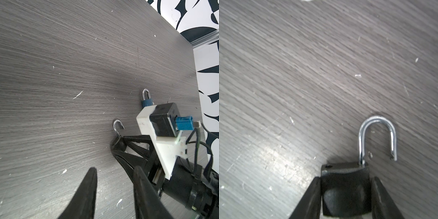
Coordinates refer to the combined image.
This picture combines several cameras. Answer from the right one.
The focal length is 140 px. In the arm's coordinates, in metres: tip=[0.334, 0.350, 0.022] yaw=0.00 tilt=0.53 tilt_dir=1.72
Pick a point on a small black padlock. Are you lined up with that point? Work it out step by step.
Small black padlock: pixel (344, 172)
Spot straight below the gripper: (344, 183)
Gap right in the image ≈ 0.000 m
Gap up in the image ≈ 0.010 m
Image right, in the arm's axes = (cos(yaw), sin(yaw)) = (cos(0.00), sin(0.00)) = (1.000, 0.000)
Image up, in the arm's axes = (-sin(yaw), cos(yaw)) = (0.000, 1.000)
Move = gap right × image right + gap up × image up = 0.000 × (1.000, 0.000) + 0.010 × (0.000, 1.000) = (0.000, 0.010) m
Goal = tip + move = (0.334, 0.350) + (0.000, 0.010) = (0.334, 0.360) m
Distance to move = √(0.000² + 0.010²) = 0.010 m
Lined up (within 0.02 m)? 0.010 < 0.02, so yes
